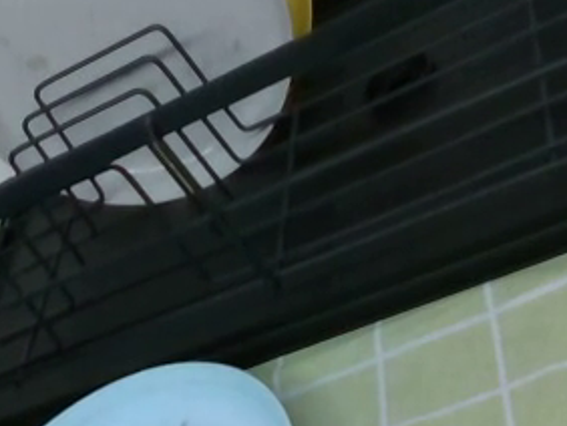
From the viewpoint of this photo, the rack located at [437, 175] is 19.1 inches away.
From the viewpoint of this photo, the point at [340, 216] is 19.6 inches away.
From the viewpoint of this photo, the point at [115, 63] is 22.8 inches away.
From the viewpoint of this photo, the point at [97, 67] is 23.0 inches away.
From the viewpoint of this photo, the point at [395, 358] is 17.4 inches away.
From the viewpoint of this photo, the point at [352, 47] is 16.1 inches away.
